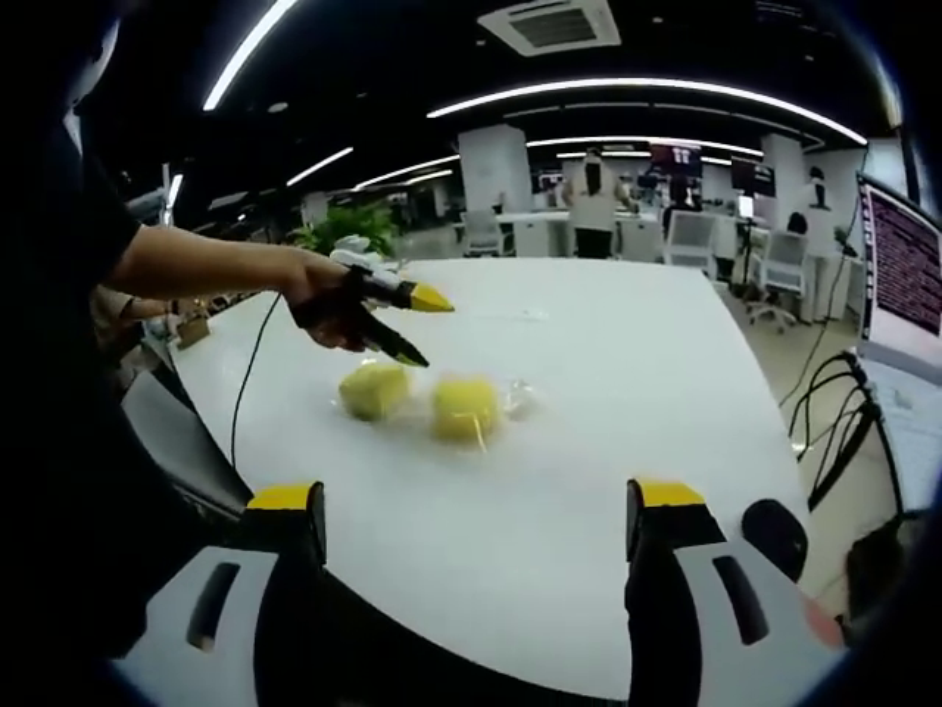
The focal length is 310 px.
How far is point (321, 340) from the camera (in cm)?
35.6
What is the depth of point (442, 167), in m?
5.227
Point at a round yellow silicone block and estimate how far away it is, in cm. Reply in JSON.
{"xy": [462, 401], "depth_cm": 36.6}
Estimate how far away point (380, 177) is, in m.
5.097
